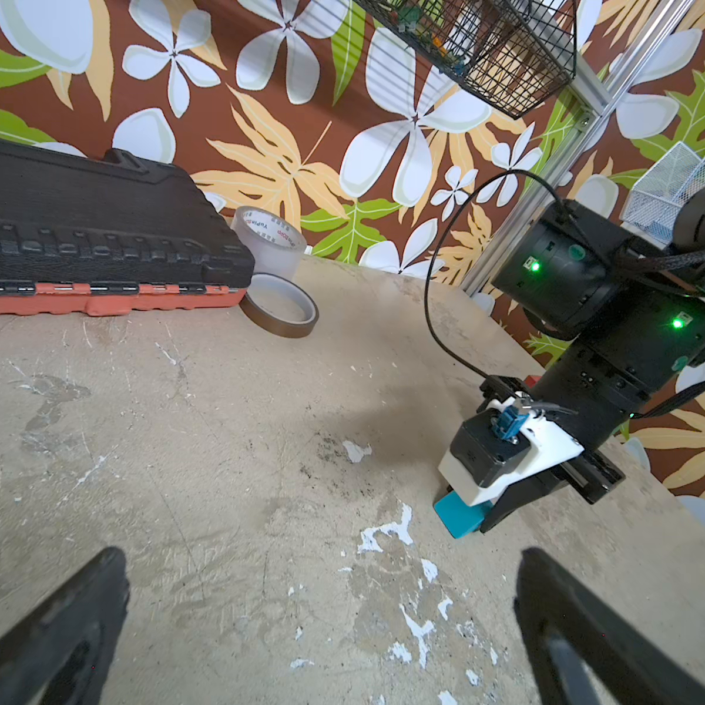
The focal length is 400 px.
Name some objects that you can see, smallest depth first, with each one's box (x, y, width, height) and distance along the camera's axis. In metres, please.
- brown tape roll: [240, 273, 78, 65], 0.445 m
- clear tape roll: [231, 207, 76, 72], 0.461 m

